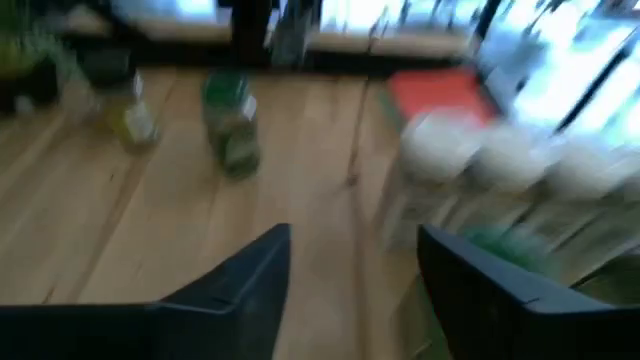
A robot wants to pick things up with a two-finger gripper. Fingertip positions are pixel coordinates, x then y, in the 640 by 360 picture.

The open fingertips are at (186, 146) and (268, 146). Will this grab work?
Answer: No

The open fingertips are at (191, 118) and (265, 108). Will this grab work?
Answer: Yes

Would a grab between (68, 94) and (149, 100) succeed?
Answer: Yes

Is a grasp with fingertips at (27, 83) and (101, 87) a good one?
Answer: No

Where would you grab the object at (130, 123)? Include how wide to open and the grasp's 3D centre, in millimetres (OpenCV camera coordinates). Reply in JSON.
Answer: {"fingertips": [[78, 98], [152, 79]], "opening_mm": 72, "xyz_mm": [-220, -98, 340]}

